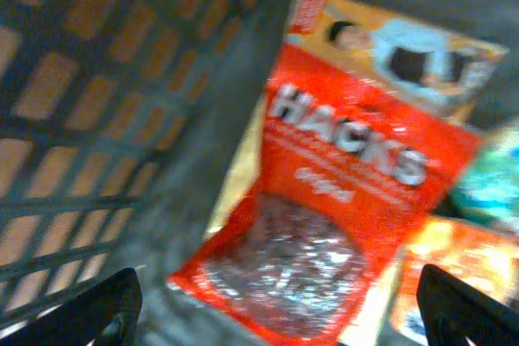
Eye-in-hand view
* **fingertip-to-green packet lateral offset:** right by 13.0 centimeters
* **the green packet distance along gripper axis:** 7.8 centimeters
